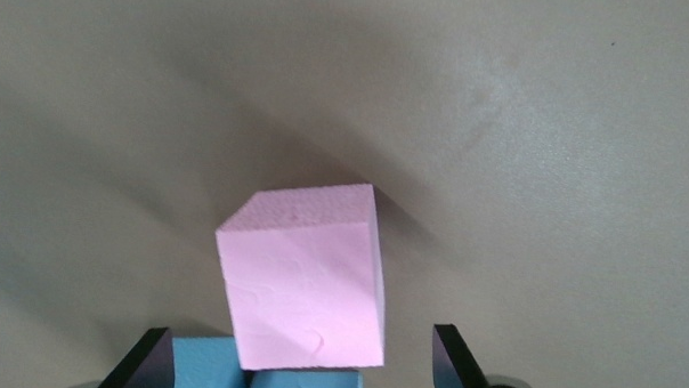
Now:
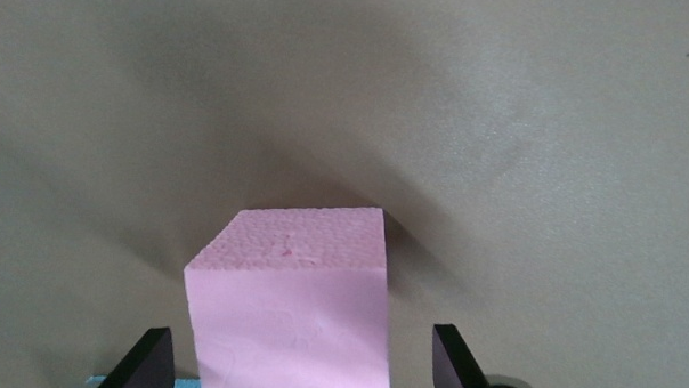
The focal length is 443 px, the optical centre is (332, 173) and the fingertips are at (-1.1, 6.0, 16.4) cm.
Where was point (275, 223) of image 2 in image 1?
[285, 199]
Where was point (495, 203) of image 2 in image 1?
[465, 175]
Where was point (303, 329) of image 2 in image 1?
[309, 274]
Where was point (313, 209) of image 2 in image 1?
[316, 188]
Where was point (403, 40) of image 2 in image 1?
[383, 41]
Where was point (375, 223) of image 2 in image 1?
[365, 194]
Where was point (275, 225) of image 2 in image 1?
[285, 200]
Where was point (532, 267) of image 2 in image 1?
[500, 227]
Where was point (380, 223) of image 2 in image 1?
[369, 194]
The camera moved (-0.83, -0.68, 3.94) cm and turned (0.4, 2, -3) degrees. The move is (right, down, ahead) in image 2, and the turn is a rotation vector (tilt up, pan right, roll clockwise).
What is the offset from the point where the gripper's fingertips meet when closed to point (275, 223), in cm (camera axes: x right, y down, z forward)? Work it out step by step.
Same point in image 1: (285, 199)
Lens distortion: small
Corrected for the turn = (285, 199) rotated by (-0.4, -2, 3) degrees = (268, 199)
Parallax in y = 199 − 223 = -24 px
Pixels from centre = 199 − 173 = 26 px
Depth = (focal length × move down − pixels from centre × move ahead) / parallax = (443 × (-0.68) − 26 × 3.94) / (-24) = (-301.24 − 102.44) / (-24) = -403.68 / (-24) = 16.8 cm
Right of the camera = (x − centre x) × depth / focal length = (275 − 332) × 16.8 / 443 = -2.2 cm
Down from the camera = (y − centre y) × depth / focal length = (223 − 173) × 16.8 / 443 = 1.9 cm
From the fingertips = (right, down, depth) − fingertips = (-2.2, 1.9, 16.8) − (-1.1, 6.0, 16.4) = (-1.1, -4.1, 0.4) cm
Would closing now pinch that exact spot? no
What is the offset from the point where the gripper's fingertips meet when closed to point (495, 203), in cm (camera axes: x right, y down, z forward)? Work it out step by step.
Same point in image 1: (465, 175)
Lens distortion: small
Corrected for the turn = (465, 175) rotated by (-0.4, -2, 3) degrees = (448, 185)
Parallax in x = 448 − 495 = -47 px
Pixels from centre = 448 − 332 = 116 px
Depth = (focal length × move right − pixels from centre × move ahead) / parallax = (443 × (-0.83) − 116 × 3.94) / (-47) = (-367.69 − 457.04) / (-47) = -824.73 / (-47) = 17.5 cm
Right of the camera = (x − centre x) × depth / focal length = (495 − 332) × 17.5 / 443 = 6.4 cm
Down from the camera = (y − centre y) × depth / focal length = (203 − 173) × 17.5 / 443 = 1.2 cm
From the fingertips = (right, down, depth) − fingertips = (6.4, 1.2, 17.5) − (-1.1, 6.0, 16.4) = (7.5, -4.8, 1.1) cm
Would closing now pinch that exact spot? no
